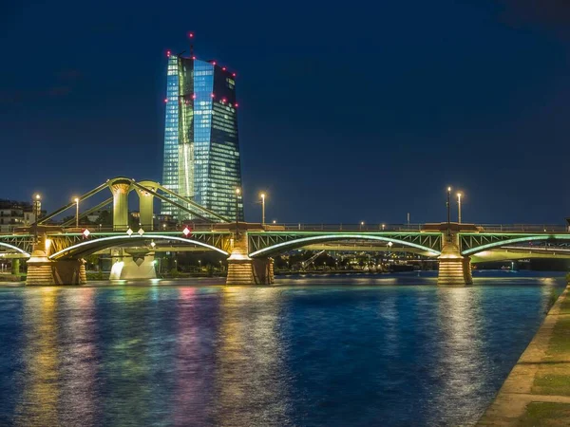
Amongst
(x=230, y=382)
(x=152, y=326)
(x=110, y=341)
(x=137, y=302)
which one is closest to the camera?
(x=230, y=382)

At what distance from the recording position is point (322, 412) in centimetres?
2150

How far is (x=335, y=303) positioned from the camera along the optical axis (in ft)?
234

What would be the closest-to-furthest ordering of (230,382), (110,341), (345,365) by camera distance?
(230,382)
(345,365)
(110,341)

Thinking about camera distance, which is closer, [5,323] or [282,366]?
[282,366]

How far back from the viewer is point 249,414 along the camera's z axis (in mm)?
21125

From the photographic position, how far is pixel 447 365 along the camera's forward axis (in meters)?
29.5

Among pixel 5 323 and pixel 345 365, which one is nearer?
pixel 345 365

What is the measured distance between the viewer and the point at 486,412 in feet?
50.0

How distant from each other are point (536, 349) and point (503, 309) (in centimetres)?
3582

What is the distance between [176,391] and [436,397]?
7.91 metres

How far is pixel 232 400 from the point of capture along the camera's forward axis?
23094 millimetres

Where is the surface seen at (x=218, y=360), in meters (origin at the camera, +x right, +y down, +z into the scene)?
(-2.70, 5.93, 32.44)

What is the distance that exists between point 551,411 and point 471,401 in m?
7.23

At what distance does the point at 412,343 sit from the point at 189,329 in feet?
46.9

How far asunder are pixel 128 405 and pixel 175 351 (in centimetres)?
1333

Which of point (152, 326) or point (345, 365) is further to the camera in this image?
point (152, 326)

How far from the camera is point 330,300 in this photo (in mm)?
75938

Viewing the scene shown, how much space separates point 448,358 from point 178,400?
12.8 metres

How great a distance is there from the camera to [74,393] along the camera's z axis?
2458cm

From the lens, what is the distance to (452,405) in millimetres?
21688

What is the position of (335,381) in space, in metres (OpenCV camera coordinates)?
(1.69, 5.62, 26.78)

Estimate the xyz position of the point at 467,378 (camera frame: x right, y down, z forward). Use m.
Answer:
(5.99, 5.40, 26.33)
